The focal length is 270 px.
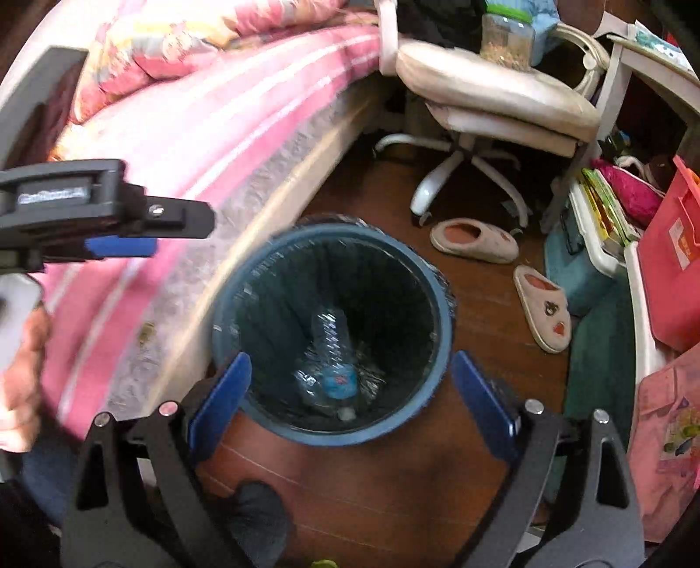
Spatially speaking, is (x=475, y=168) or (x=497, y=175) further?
(x=475, y=168)

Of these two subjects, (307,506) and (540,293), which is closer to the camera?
(307,506)

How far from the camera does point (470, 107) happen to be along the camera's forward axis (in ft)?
1.252

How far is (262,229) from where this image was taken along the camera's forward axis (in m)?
0.440

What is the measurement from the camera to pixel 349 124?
2.120 ft

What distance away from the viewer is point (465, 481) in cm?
40.0

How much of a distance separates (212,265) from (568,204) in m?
0.810

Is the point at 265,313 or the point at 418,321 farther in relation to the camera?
the point at 265,313

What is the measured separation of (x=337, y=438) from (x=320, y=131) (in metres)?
0.588

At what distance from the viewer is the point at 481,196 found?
2.644 feet

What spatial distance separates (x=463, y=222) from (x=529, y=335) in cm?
35.5

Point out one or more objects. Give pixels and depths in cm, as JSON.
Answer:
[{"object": "blue label", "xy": [341, 382], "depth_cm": 44.6}, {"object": "round blue trash bin", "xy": [444, 306], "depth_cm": 28.7}, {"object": "white swivel chair", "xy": [495, 96], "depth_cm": 33.9}, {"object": "pink striped bed", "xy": [210, 122], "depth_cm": 29.0}]

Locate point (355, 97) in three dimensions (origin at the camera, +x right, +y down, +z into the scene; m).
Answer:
(0.008, -0.523, 0.640)

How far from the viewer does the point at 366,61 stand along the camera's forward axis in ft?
1.874

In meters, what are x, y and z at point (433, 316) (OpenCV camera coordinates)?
(0.091, 0.040, 0.292)

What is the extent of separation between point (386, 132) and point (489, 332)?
3.054 feet

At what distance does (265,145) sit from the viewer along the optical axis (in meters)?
0.378

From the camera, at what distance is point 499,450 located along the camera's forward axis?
0.064 metres
